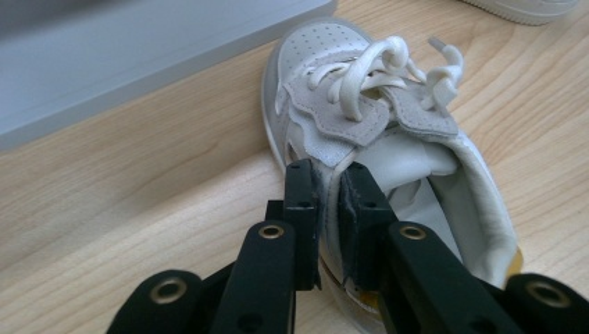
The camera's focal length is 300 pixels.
**Question:** The small white shoe at pixel 361,118 is less than 0.16 m from camera, true?
**Answer:** Yep

**Question:** The spot at pixel 104,196 is less than 0.4 m from camera, true?
**Answer:** Yep

**Question:** The spot at pixel 139,71 is less than 0.3 m from camera, true?
**Answer:** Yep

**Question:** The spot at pixel 192,267 is less than 0.07 m from camera, true?
**Answer:** Nope

**Question:** The spot at pixel 320,103 is less than 0.049 m from camera, true?
**Answer:** Nope

**Question:** The spot at pixel 410,180 is less than 0.05 m from camera, true?
**Answer:** Nope

